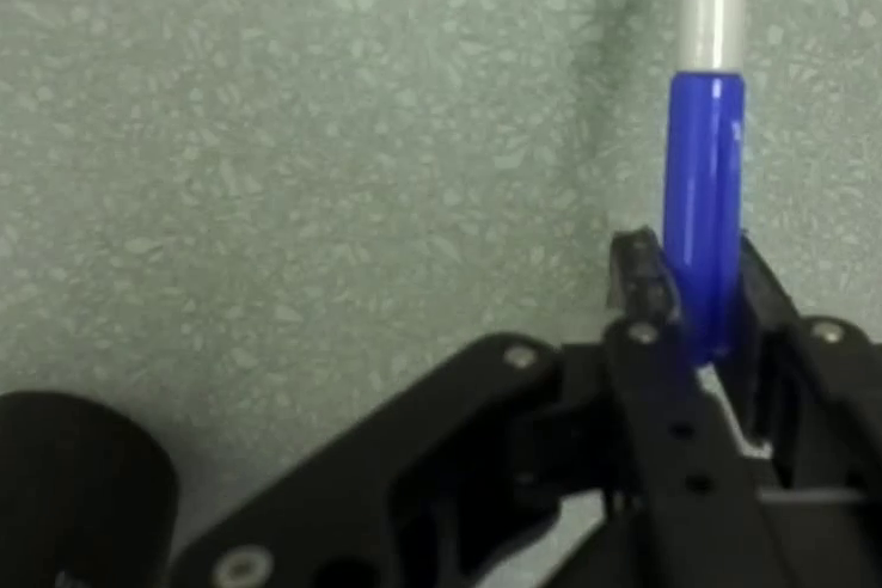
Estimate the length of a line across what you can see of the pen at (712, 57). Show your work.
Physical size ≈ 1.1 cm
Edge pixels: (677, 56), (741, 58)
Size in pixels = √((741 − 677)² + (58 − 56)²) = 64 px
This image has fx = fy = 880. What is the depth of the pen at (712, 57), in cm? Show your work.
Depth = focal length × physical size ÷ size in pixels = 880 × 1.1 ÷ 64 = 15.1 cm
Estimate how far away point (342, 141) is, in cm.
21.7
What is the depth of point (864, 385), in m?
0.109
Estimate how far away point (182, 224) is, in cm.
23.0
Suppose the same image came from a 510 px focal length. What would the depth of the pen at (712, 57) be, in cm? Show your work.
Depth = focal length × physical size ÷ size in pixels = 510 × 1.1 ÷ 64 = 8.8 cm
